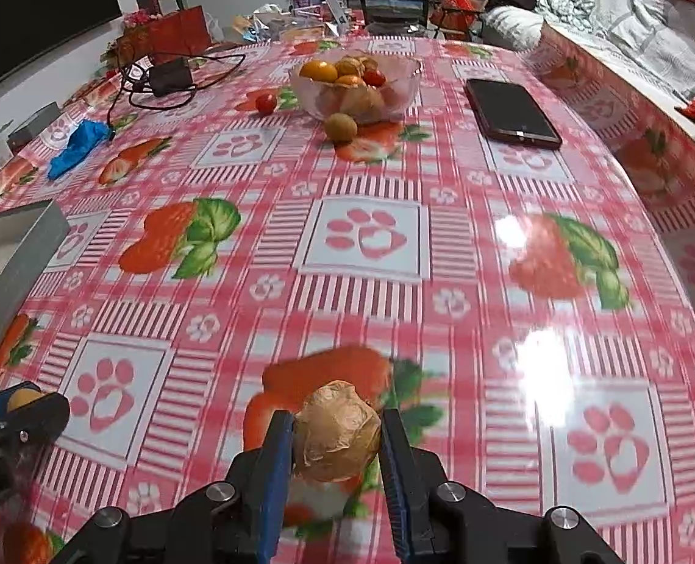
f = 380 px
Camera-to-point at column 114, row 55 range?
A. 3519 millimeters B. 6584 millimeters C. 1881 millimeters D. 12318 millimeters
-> C
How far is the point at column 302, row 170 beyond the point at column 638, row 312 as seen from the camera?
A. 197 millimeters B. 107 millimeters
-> B
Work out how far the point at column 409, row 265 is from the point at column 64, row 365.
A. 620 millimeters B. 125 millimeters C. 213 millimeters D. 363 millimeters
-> C
